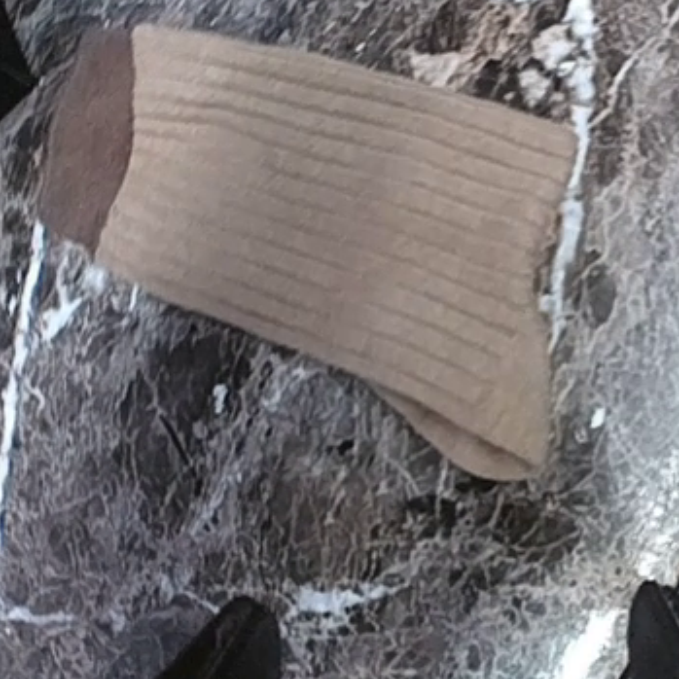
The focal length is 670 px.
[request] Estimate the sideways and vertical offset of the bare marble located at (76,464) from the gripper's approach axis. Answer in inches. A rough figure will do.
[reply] The gripper should go 5 inches left and 2 inches down.
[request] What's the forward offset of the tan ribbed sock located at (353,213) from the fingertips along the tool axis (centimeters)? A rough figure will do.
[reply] Around 11 centimeters to go.
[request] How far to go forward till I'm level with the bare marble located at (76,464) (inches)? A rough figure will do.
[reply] 3 inches in the pointing direction.
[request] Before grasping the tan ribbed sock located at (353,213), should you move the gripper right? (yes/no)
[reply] no
